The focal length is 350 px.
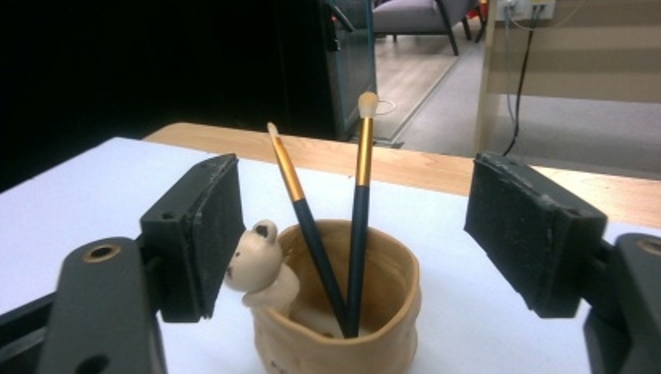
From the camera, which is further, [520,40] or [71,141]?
[520,40]

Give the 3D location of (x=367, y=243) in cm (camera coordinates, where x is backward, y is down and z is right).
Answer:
(-17.7, 2.9, 1.9)

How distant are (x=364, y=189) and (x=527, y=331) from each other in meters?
0.129

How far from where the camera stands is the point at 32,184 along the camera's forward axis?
0.429 metres

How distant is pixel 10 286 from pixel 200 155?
0.221m

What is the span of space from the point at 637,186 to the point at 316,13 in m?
1.220

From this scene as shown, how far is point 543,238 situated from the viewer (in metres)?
0.075

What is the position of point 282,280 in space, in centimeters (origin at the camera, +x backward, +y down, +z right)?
(-14.6, 3.9, -2.0)

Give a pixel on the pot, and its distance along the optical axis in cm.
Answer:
(336, 315), 17.0 cm

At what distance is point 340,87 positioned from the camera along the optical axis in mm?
1588

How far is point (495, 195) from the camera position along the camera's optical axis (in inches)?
3.63

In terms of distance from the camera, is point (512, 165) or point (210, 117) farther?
point (210, 117)

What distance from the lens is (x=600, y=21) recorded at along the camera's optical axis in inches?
42.55

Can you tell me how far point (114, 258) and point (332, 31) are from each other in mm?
1487

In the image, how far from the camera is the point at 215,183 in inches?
3.49

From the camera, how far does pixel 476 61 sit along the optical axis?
2.737 meters

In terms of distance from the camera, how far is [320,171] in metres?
0.375
